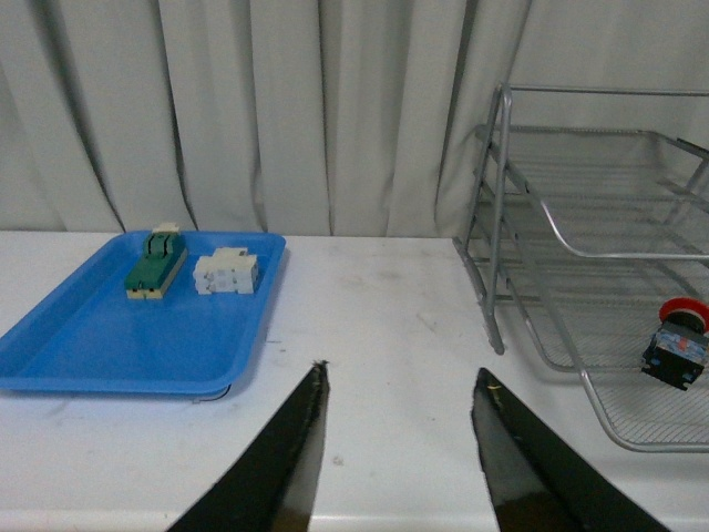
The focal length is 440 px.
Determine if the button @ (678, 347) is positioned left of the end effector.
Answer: No
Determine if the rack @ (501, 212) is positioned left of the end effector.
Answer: No
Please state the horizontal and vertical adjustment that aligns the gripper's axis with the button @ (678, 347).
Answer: Right 241 mm; down 149 mm
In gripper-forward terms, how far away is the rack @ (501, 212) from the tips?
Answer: About 382 mm
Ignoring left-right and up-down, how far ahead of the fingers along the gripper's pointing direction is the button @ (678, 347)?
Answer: About 185 mm
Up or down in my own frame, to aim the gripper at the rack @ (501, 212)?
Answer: Down
